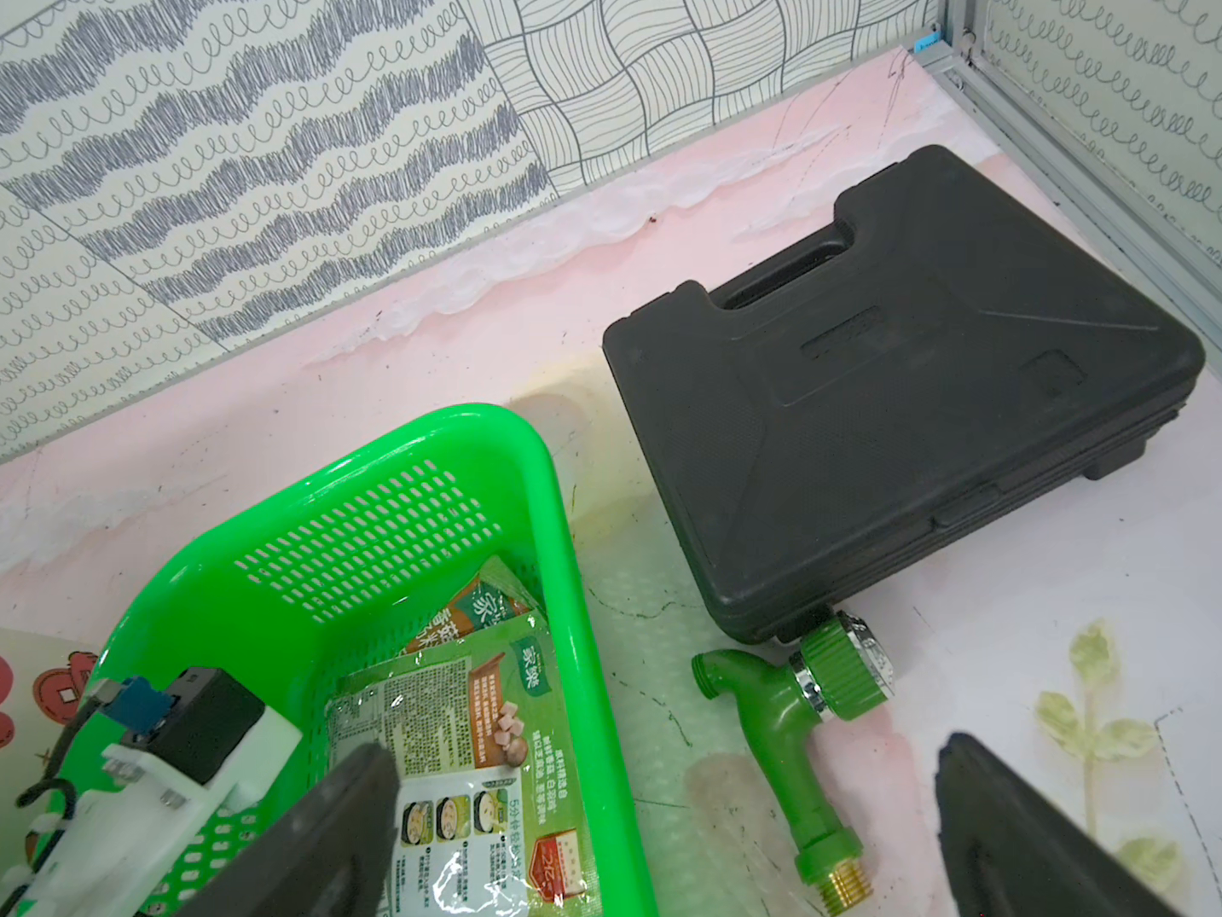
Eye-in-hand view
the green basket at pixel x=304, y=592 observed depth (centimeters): 35
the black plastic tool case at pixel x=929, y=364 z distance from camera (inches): 10
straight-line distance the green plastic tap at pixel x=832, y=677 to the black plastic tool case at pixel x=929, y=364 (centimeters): 14
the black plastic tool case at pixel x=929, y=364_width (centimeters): 22
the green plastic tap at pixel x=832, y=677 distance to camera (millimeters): 241
